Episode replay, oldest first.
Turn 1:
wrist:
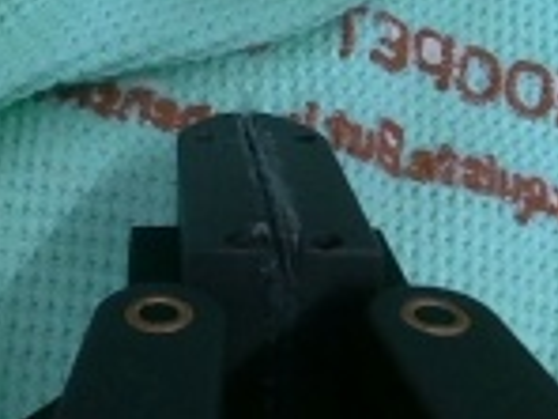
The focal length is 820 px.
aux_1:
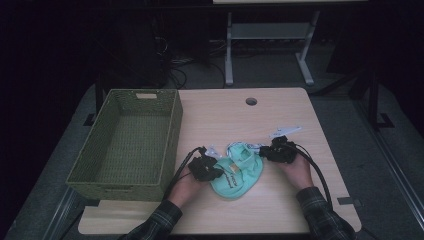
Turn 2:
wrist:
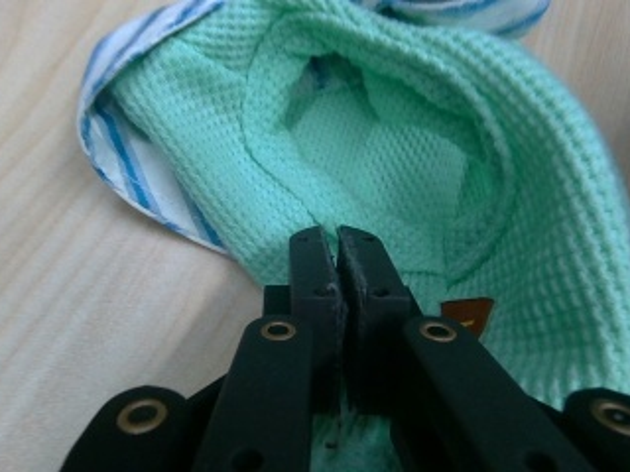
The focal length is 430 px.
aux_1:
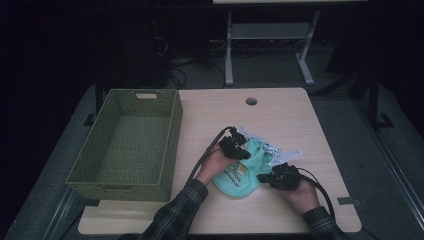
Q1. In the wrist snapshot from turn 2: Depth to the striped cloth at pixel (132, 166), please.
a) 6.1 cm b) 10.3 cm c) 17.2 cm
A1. b

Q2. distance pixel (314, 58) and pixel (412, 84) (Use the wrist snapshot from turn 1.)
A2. 1.5 cm

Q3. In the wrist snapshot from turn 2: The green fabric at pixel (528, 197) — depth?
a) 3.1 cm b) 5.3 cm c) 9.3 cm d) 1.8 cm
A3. c

